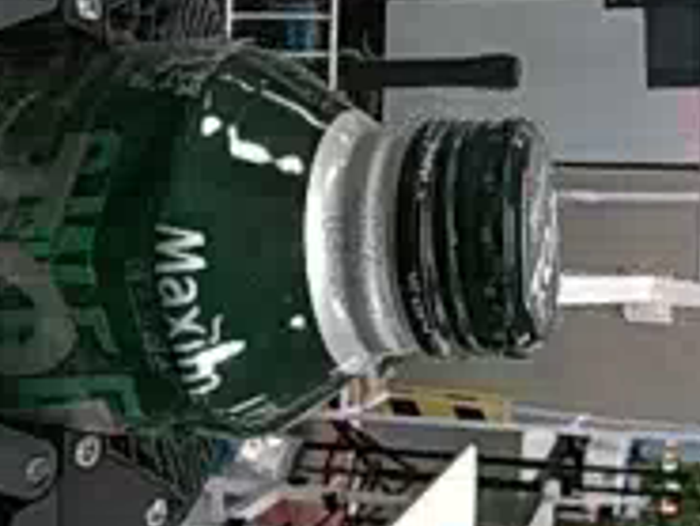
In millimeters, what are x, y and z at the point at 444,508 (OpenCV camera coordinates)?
(190, 483, 1634)

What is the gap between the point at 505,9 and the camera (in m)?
2.167

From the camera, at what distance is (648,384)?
79.68 inches

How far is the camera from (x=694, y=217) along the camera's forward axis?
1.971 meters

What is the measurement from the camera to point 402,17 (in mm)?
2281

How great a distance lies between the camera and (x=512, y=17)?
2158 mm

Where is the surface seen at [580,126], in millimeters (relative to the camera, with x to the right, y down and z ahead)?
(606, -360, 2088)

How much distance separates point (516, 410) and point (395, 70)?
0.921 metres

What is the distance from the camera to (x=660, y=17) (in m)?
1.351

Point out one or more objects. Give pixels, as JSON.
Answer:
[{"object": "green bottle", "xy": [96, 244]}]

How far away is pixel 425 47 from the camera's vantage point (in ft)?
7.377

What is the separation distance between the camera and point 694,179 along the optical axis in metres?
1.987
